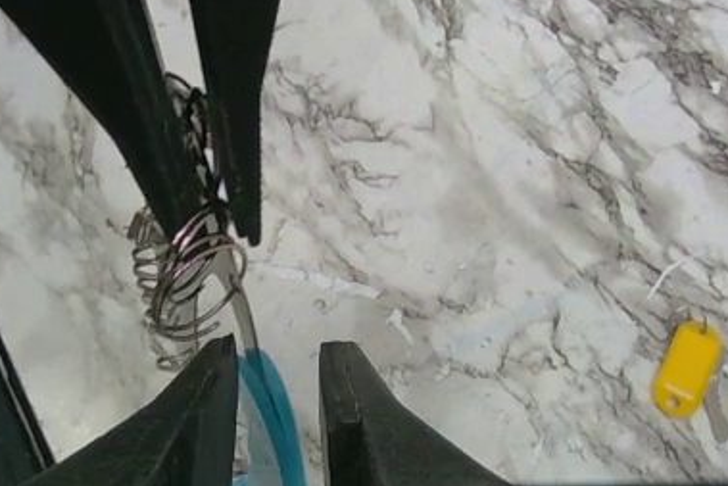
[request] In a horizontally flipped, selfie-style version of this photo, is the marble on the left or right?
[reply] left
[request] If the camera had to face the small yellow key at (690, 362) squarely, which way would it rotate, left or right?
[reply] right
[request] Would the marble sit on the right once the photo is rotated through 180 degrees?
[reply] no
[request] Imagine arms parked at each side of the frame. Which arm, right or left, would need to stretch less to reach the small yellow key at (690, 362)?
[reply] right
